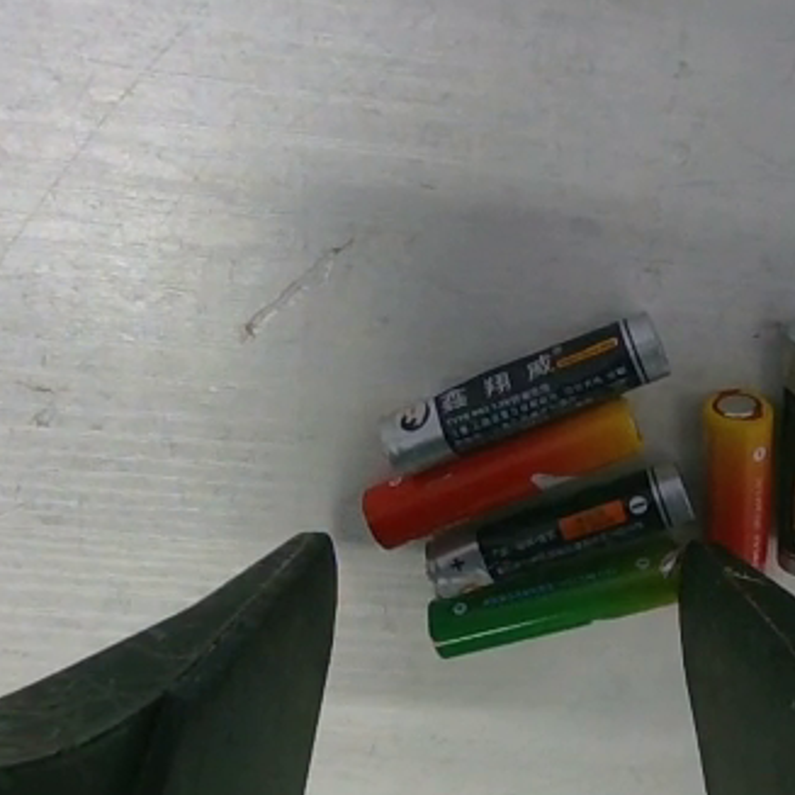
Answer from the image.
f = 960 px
From fingertips to the green battery, what's the distance?
A) 0.019 m
B) 0.031 m

A)

